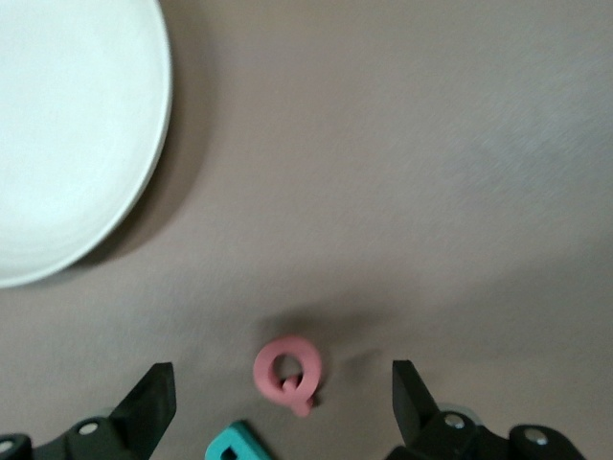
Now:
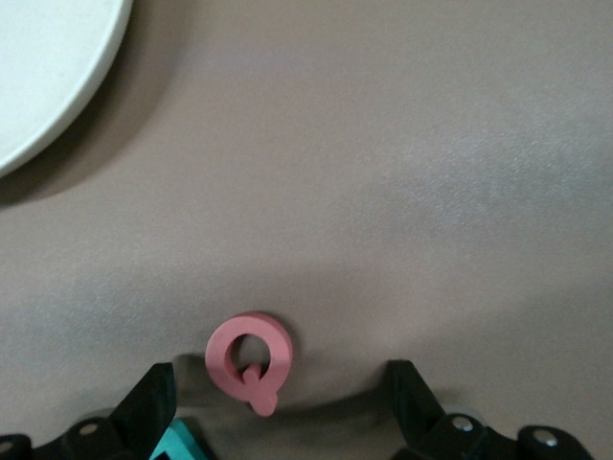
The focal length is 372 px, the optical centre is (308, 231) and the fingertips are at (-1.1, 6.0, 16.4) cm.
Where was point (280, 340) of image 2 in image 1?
[312, 355]
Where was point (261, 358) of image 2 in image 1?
[297, 372]
